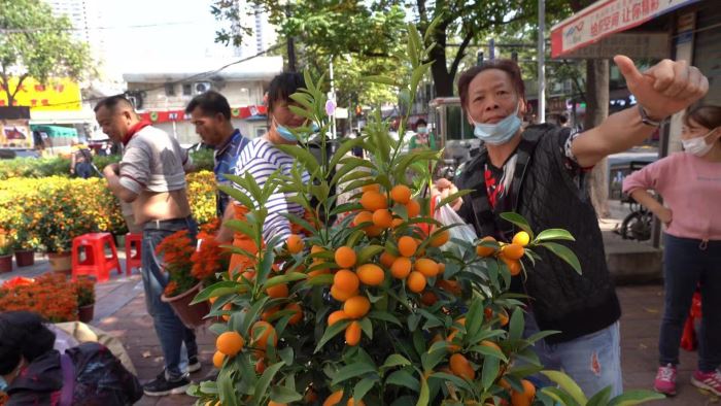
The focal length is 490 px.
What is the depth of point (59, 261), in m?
6.316
